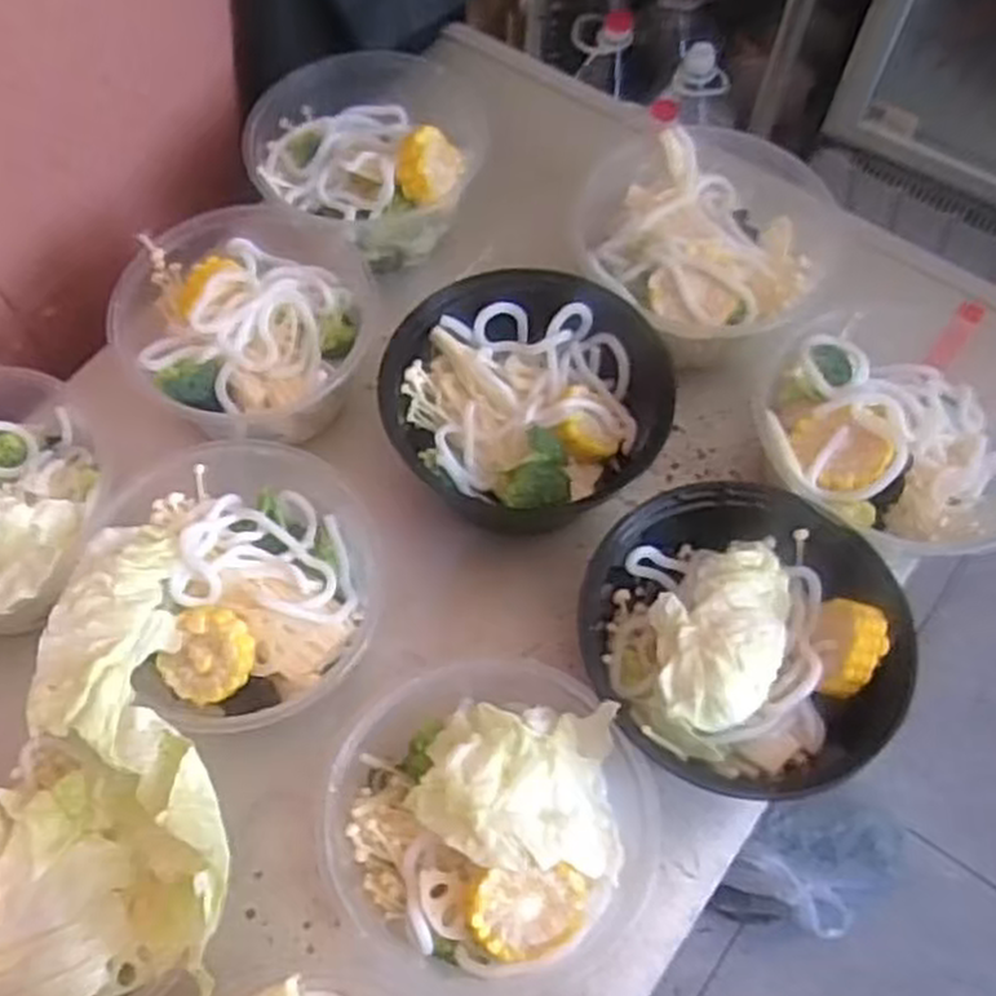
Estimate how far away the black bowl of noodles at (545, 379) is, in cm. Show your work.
Opposite edges: (377, 401), (676, 401)
Physical size ≈ 18.4 cm
Apparent size = 676 − 377 = 299 px
Focal length ≈ 940 px
Depth = focal length × physical size ÷ apparent size = 940 × 18.4 ÷ 299 = 57.8 cm
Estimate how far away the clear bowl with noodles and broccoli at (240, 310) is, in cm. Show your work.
Opposite edges: (105, 328), (374, 328)
Physical size ≈ 17.2 cm
Apparent size = 374 − 105 = 269 px
Depth = focal length × physical size ÷ apparent size = 940 × 17.2 ÷ 269 = 60.1 cm
